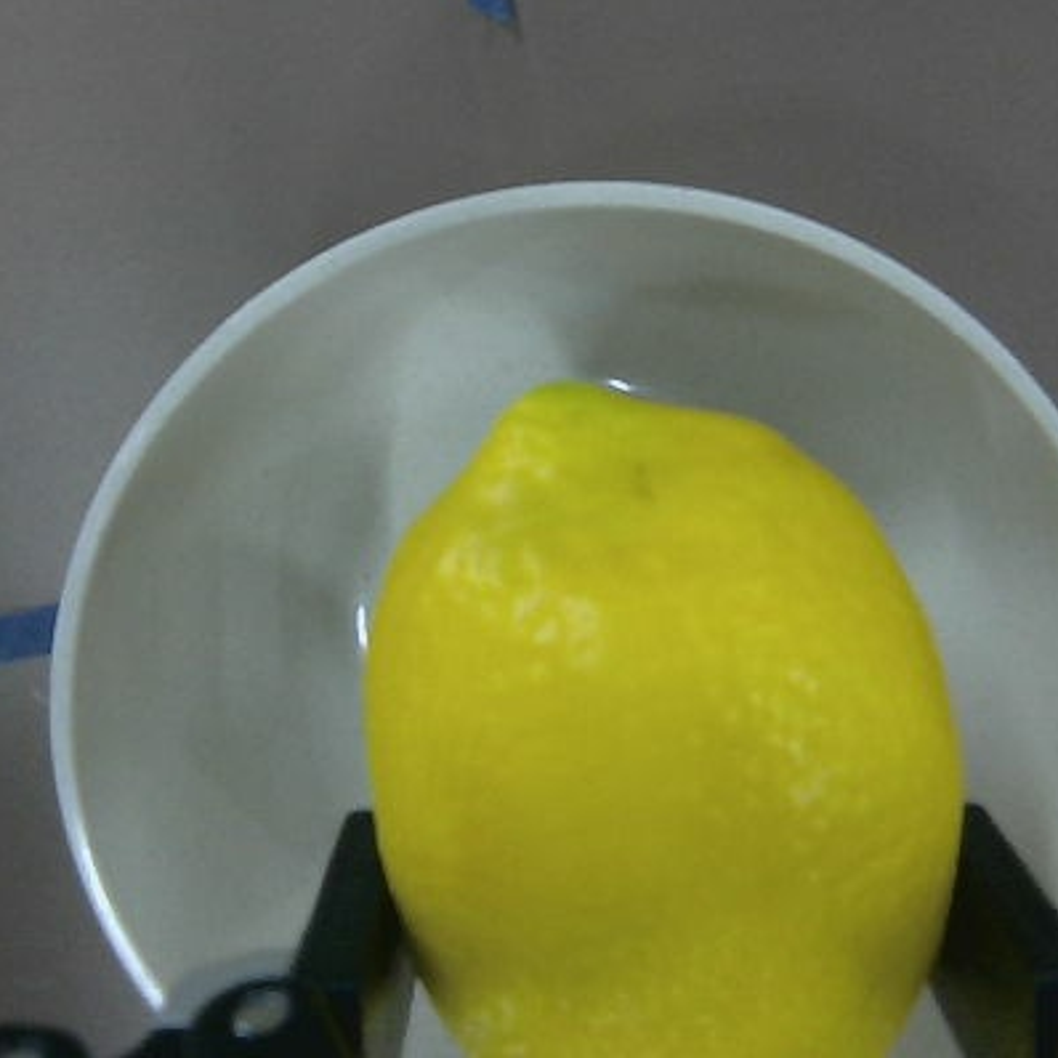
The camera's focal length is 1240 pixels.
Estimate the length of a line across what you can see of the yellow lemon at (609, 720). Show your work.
Actual span ≈ 6.2 cm
Edges: (365, 720), (952, 720)
Apparent span = 952 - 365 = 587 px
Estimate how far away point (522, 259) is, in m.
0.194
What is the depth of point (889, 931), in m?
0.126
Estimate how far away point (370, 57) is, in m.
0.225
